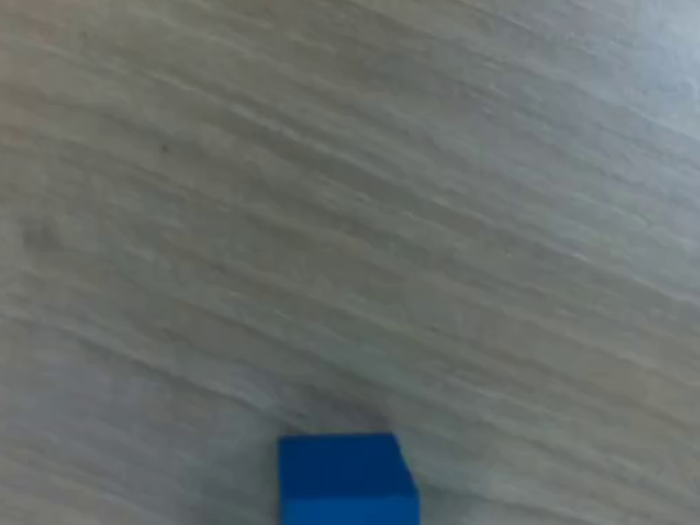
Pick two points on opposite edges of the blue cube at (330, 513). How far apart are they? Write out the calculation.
Actual size: about 2.5 cm
Opposite edges: (282, 513), (419, 513)
Apparent size = 419 - 282 = 137 px
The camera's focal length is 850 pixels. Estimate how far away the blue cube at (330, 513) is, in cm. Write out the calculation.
Depth = focal length * actual size / apparent size = 850 * 2.5 / 137 = 15.5 cm
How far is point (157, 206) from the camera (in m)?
0.168
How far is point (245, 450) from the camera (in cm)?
18.2
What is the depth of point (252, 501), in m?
0.186
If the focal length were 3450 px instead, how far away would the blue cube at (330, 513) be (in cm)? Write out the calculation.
Depth = focal length * actual size / apparent size = 3450 * 2.5 / 137 = 63.0 cm
